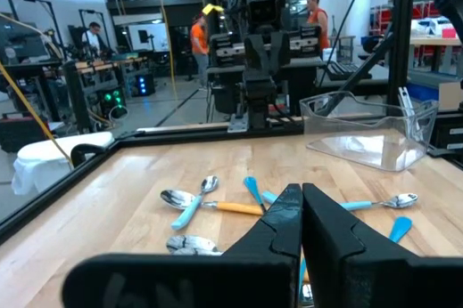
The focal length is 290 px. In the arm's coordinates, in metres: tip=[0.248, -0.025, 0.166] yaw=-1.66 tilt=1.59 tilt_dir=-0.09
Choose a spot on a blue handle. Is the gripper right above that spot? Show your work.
Blue handle: at (401, 224)
Where the gripper would land: below the image
Error right in the image ≈ 0.148 m
Error up in the image ≈ 0.232 m
Image right, in the arm's axes = (cos(yaw), sin(yaw)) = (cos(-1.66), sin(-1.66)) = (-0.089, -0.996)
Image up, in the arm's axes = (-sin(yaw), cos(yaw)) = (0.996, -0.089)
Move = error right · image right + error up · image up = 0.148 · (-0.089, -0.996) + 0.232 · (0.996, -0.089) = (0.218, -0.168) m
Target = tip + move = (0.248, -0.025) + (0.218, -0.168) = (0.466, -0.193) m
Distance to move = √(0.218² + (-0.168)²) = 0.275 m
Lined up (within 0.02 m)? 0.275 ≥ 0.02, so no
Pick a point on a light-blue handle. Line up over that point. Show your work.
Light-blue handle: at (177, 224)
Where the gripper would land: below the image
Error right in the image ≈ -0.155 m
Error up in the image ≈ 0.246 m
Image right, in the arm's axes = (cos(yaw), sin(yaw)) = (cos(-1.66), sin(-1.66)) = (-0.089, -0.996)
Image up, in the arm's axes = (-sin(yaw), cos(yaw)) = (0.996, -0.089)
Move = error right · image right + error up · image up = -0.155 · (-0.089, -0.996) + 0.246 · (0.996, -0.089) = (0.259, 0.132) m
Target = tip + move = (0.248, -0.025) + (0.259, 0.132) = (0.507, 0.107) m
Distance to move = √(0.259² + 0.132²) = 0.291 m
Lined up already (within 0.02 m)? 0.291 ≥ 0.02, so no
